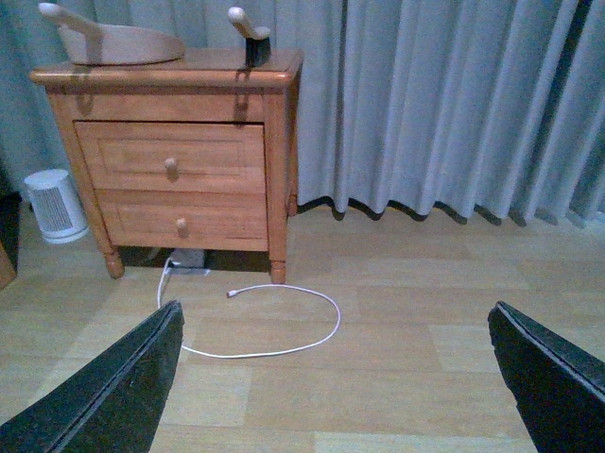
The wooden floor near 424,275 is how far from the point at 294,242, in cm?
38.1 cm
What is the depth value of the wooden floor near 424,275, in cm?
99.2 cm
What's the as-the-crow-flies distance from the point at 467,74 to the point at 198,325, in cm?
89.0 cm
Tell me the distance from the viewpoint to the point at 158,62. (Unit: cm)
74.3 cm
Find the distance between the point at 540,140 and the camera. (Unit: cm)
102.0 cm
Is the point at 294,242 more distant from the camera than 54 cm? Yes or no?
yes
